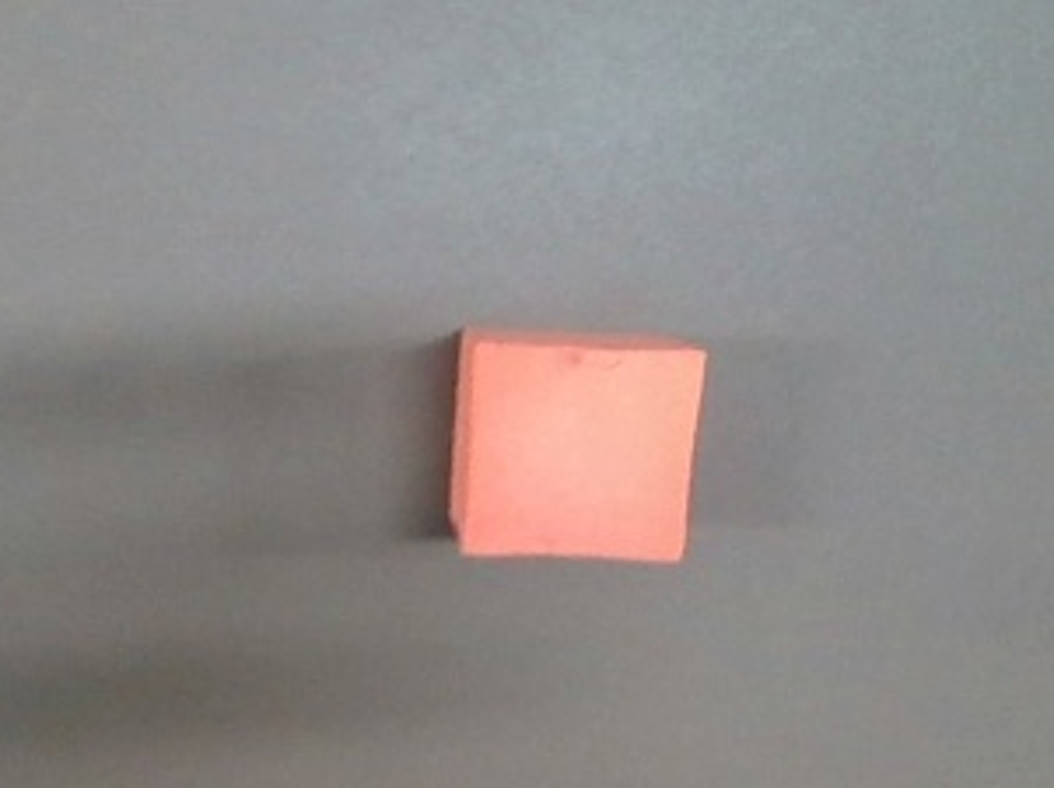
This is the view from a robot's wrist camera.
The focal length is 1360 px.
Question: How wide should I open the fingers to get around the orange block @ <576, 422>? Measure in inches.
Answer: 2.6 in

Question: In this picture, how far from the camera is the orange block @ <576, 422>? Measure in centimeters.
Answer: 37.5 cm

